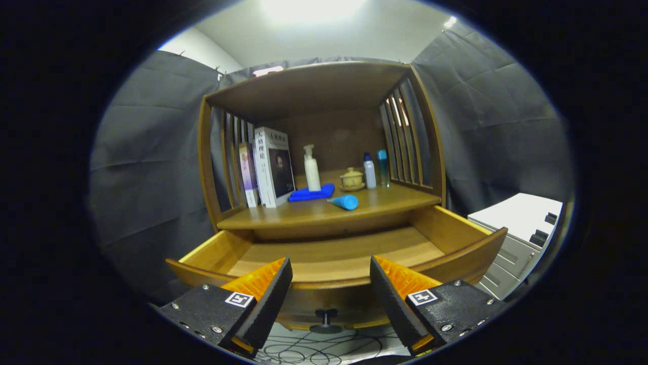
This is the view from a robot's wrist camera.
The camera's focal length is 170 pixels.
Which sits further from the lens, the countertop near (374, 200) or the blue cloth near (308, 195)? Answer in a sentence.
=> I think the blue cloth.
Which sits further from the lens, the surface at (256, 226) or the surface at (451, 98)? Answer in a sentence.
=> I think the surface at (451, 98).
Which sits further from the lens, the surface at (338, 290) or the small lidded cup near (351, 178)? Answer in a sentence.
=> I think the small lidded cup near (351, 178).
Which sits further from the lens, the surface at (450, 233) or the surface at (411, 148)? Answer in a sentence.
=> I think the surface at (411, 148).
What's the camera depth reading for the white pump bottle near (312, 170)? Tell me briefly.
=> 55.7 cm or so.
How far is the white pump bottle near (312, 170) from the small lidded cup near (351, 178)? Tell me briefly.
=> About 13.5 cm.
Please compute the straight-line distance between the countertop near (374, 200) and the surface at (245, 175). Answer in a sentence.
=> It comes to 40.1 cm.
Camera-to-surface at (245, 175) range? Tell me briefly.
=> 48.9 cm, roughly.
